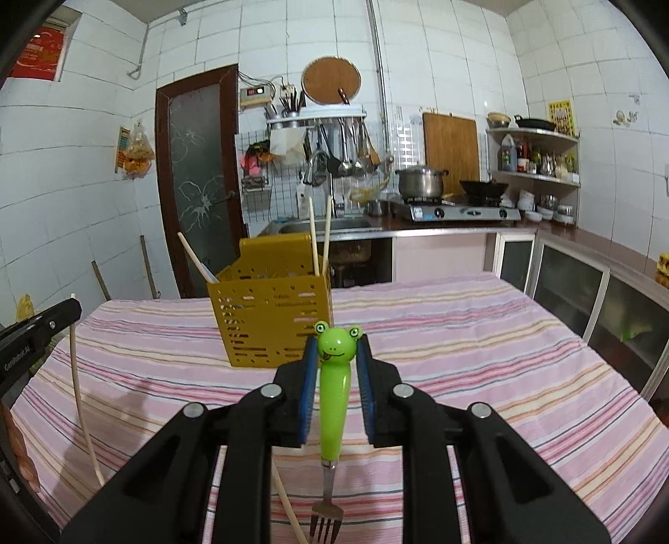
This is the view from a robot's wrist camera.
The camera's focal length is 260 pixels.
If I'm looking through this camera, how far away is pixel (172, 101)?
a. 1213 millimeters
b. 2208 millimeters
c. 666 millimeters
=> a
If I'm looking through this camera, how far away is the fork near (333, 402)?
a. 70 millimeters
b. 163 millimeters
c. 106 millimeters
=> c
If I'm looking through this camera, how far away is pixel (459, 313)?
a. 405 millimeters
b. 577 millimeters
=> a
If I'm looking through this camera, how far away is pixel (430, 311)?
a. 208 millimeters
b. 425 millimeters
=> b
If I'm looking through this camera, how far away is pixel (244, 84)?
a. 2677 millimeters
b. 1229 millimeters
=> b
